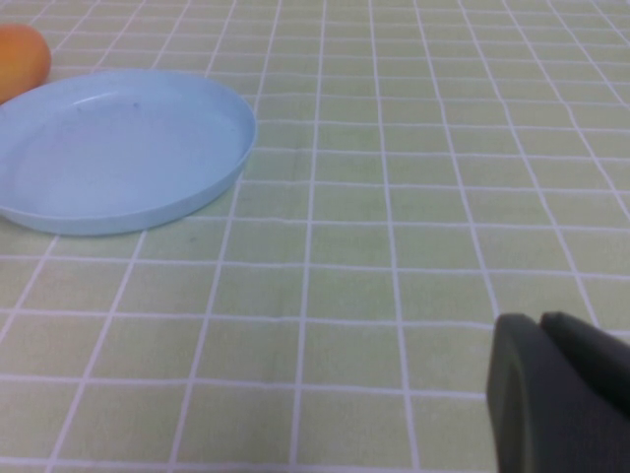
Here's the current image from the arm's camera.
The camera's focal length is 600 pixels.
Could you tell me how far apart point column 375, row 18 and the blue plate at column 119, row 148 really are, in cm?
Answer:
The direct distance between point column 375, row 18 and the blue plate at column 119, row 148 works out to 34.6 cm.
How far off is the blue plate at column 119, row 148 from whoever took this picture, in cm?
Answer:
In this image, the depth of the blue plate at column 119, row 148 is roughly 42.8 cm.
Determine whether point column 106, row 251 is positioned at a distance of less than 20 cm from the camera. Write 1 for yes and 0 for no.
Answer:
0
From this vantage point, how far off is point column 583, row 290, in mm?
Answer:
In this image, the depth of point column 583, row 290 is roughly 332 mm.
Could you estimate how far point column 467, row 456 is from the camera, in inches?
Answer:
From the lens, point column 467, row 456 is about 10.0 in away.
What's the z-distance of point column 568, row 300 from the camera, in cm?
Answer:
The distance from the camera to point column 568, row 300 is 32.7 cm.
